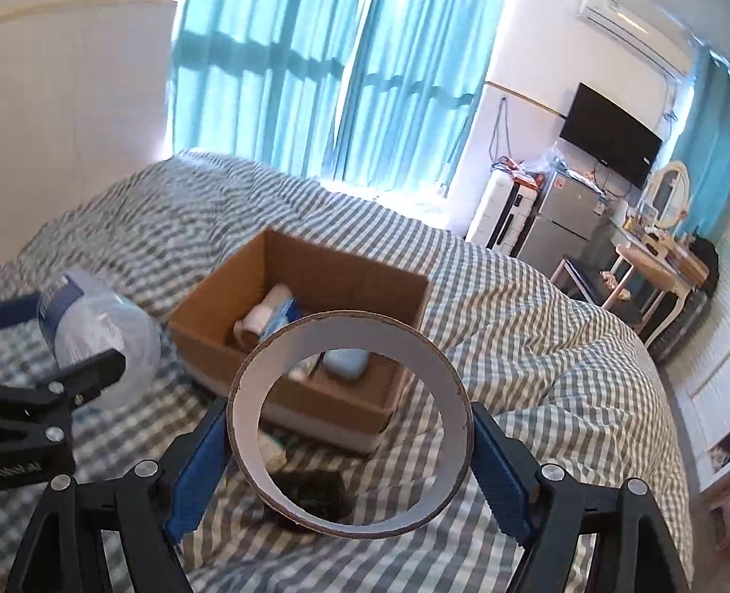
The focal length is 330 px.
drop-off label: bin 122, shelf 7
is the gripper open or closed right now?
it's partly open, with its jaws closed around the sides of a ring.
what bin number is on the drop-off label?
bin 122
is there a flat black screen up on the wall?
yes, on the right
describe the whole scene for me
it's a bedroom with a bed covered in a checkered blanket and teal curtains behind it. an open cardboard box with a few items inside sits on the bed. over on the right there's a white suitcase, a small grey fridge and a dressing table with a mirror.
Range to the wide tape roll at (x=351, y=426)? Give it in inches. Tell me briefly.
10.3 in or so.
